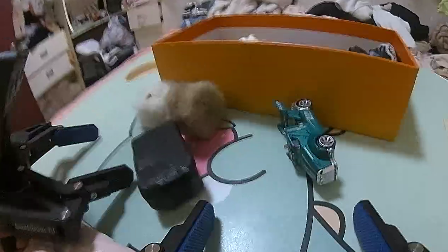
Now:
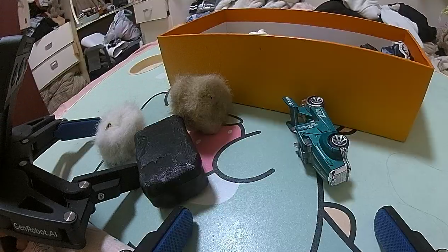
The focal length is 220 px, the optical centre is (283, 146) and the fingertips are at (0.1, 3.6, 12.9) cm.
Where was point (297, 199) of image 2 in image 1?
[288, 198]
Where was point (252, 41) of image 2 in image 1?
[242, 47]
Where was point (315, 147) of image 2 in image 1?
[303, 148]
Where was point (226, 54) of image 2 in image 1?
[216, 62]
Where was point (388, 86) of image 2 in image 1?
[374, 88]
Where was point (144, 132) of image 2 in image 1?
[140, 137]
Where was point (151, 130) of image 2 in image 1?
[147, 135]
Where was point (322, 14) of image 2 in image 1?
[311, 18]
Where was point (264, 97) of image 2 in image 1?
[255, 102]
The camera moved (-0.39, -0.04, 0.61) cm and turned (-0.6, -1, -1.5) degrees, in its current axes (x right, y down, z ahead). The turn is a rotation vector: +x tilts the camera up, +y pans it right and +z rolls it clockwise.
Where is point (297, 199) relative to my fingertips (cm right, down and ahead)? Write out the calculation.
In image 1: (288, 198)
Lens distortion: small
Corrected for the turn = (288, 198) rotated by (0.6, 1, 1.5) degrees = (290, 196)
Shift in x = 290 - 297 = -7 px, too small to triangulate
Estimated depth ≈ 12.5 cm
Right of the camera = (x - centre x) · depth / focal length = (297 - 283) · 12.5 / 220 = 0.8 cm
Down from the camera = (y - centre y) · depth / focal length = (199 - 146) · 12.5 / 220 = 3.0 cm
Offset = (right, down, depth) - fingertips = (0.8, 3.0, 12.5) - (0.1, 3.6, 12.9) = (0.7, -0.6, -0.4) cm
Between the fingers? yes
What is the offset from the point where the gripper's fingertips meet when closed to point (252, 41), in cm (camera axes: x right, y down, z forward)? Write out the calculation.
In image 1: (242, 47)
Lens distortion: too large to triangulate
Estimated depth ≈ 14.3 cm
Right of the camera ≈ -2.2 cm
Down from the camera ≈ -7.5 cm
Offset = (right, down, depth) - fingertips = (-2.2, -7.5, 14.3) - (0.1, 3.6, 12.9) = (-2.3, -11.1, 1.4) cm
Between the fingers? no
